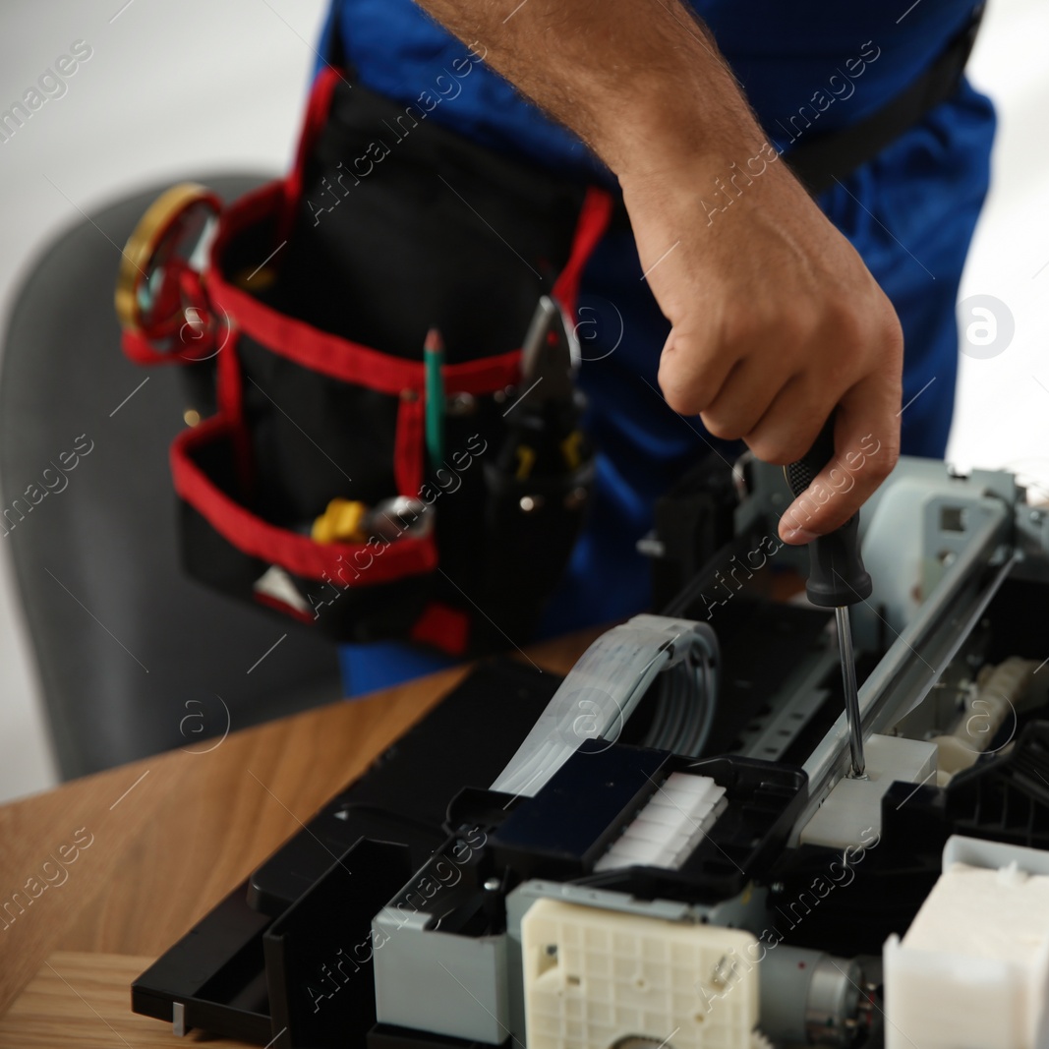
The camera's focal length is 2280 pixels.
Hey, how wide's the tool belt pouch?
a) 22.1 cm
b) 11.4 cm
c) 5.9 cm
a
The white plastic printer part at (668, 825): how wide?
2.3 cm
Which lies at a shorter distance from the camera: the white plastic printer part at (668, 825) or the tool belt pouch?
a) the tool belt pouch
b) the white plastic printer part
b
